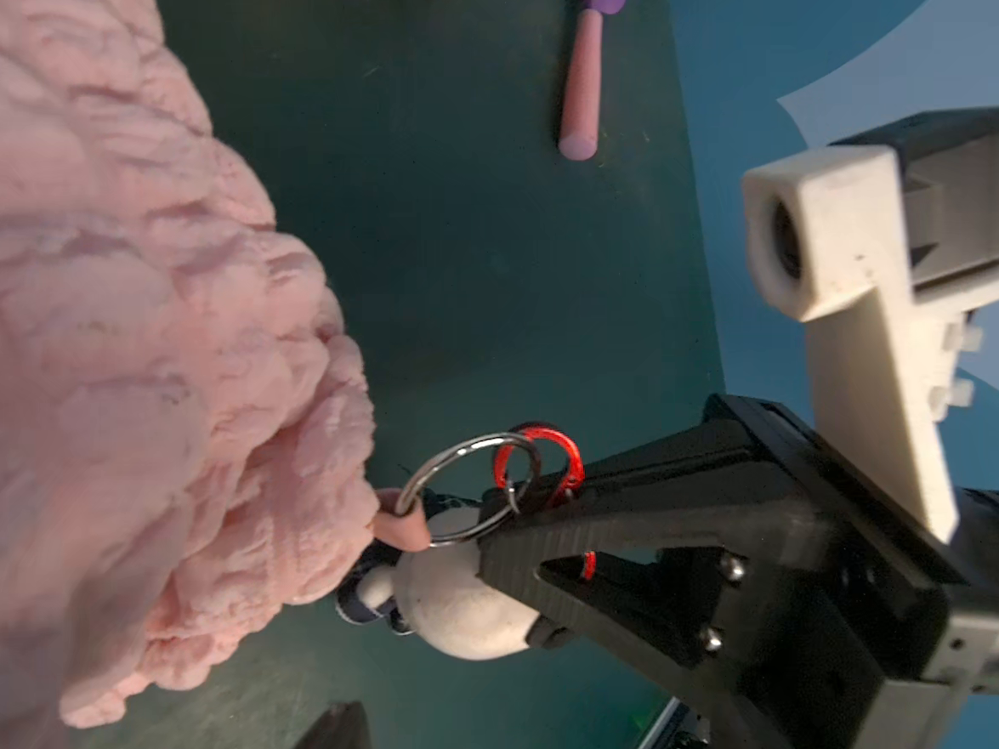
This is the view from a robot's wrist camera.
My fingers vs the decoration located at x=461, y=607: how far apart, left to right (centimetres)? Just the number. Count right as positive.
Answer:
-2.2
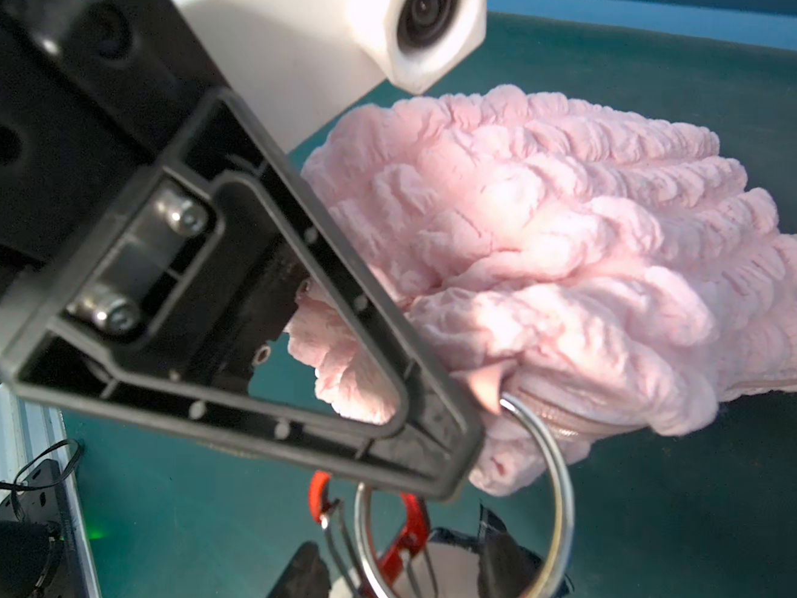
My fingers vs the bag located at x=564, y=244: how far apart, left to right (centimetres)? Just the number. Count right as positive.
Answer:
+4.6
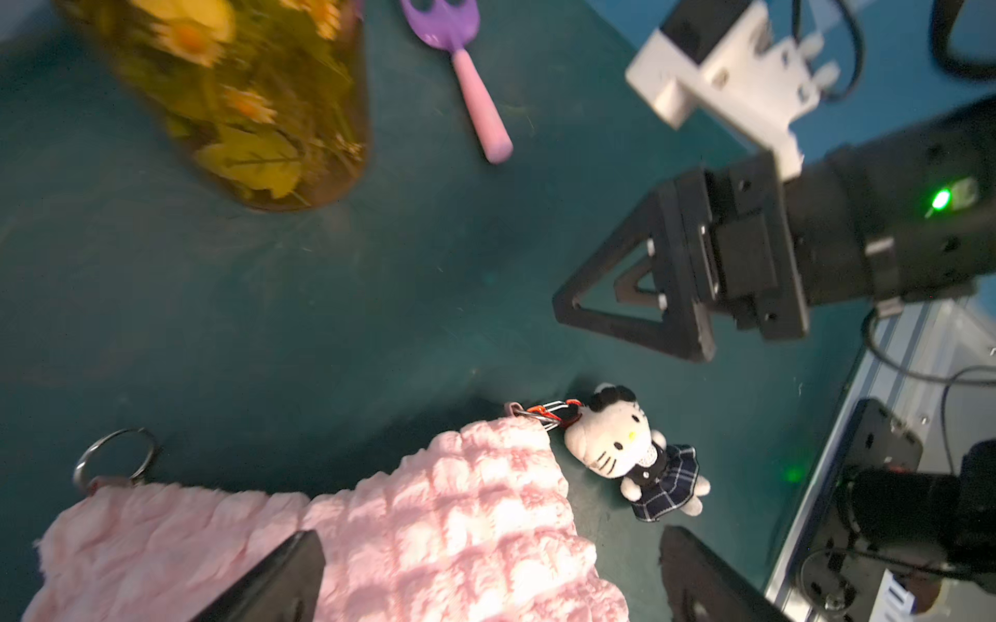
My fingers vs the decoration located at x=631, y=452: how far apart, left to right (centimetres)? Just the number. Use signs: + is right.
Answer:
+9.8
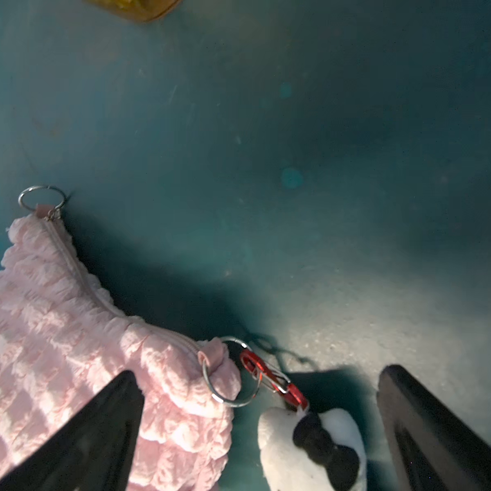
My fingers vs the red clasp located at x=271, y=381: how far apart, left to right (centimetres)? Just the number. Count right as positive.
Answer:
+1.2
